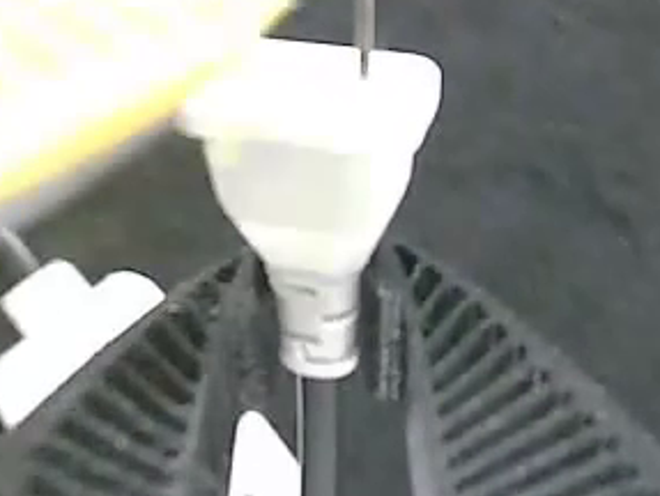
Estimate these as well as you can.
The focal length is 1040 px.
Let me know the depth of the spot at <541, 168>. Give it in mm. Tell me briefly. Somewhere near 188 millimeters.
Tell me the distance between the spot at <129, 196> and the spot at <205, 184>. Give it in mm. Tell me briefly. Around 12 millimeters.
Of the spot at <129, 196> and the spot at <42, 430>, which lies nearer to the camera? Tell me briefly. The spot at <42, 430> sits closer.
